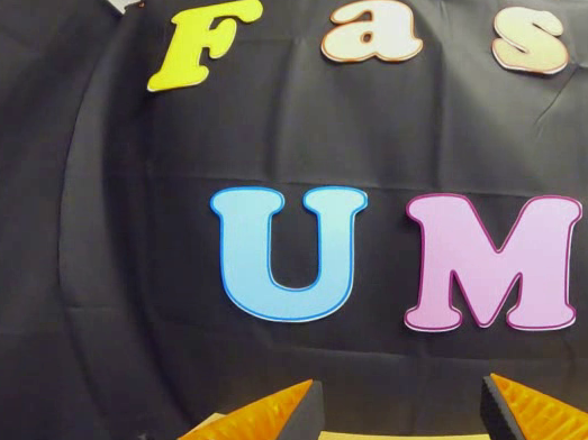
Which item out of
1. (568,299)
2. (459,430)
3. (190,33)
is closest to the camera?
(568,299)

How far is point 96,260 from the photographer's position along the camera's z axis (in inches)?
34.32

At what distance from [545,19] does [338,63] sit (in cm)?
56.9

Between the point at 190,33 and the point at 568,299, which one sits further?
the point at 190,33

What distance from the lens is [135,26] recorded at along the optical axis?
3.025ft

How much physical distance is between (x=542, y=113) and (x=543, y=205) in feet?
0.79

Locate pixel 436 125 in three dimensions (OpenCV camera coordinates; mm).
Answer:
(287, -230, 684)

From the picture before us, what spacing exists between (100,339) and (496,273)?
3.321 feet

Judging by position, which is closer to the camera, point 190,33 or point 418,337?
point 418,337

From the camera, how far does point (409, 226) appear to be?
68.8cm

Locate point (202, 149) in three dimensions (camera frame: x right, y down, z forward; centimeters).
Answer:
(-22.3, -18.5, 82.6)

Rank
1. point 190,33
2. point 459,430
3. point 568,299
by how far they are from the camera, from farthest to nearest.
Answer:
1. point 190,33
2. point 459,430
3. point 568,299

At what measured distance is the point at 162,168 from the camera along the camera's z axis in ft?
2.81

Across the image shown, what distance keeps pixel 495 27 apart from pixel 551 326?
0.82 m

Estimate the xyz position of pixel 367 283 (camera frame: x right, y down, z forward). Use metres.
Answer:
(0.145, 0.146, 0.707)

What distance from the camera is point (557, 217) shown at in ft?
1.88

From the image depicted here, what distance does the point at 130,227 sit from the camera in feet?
2.91

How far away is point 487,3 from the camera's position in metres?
0.69

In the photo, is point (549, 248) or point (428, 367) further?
point (428, 367)

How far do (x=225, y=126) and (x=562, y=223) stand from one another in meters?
0.78

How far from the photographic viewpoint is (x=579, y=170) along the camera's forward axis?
568 millimetres

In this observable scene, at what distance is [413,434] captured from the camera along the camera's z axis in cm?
66.5

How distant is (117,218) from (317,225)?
0.56 m
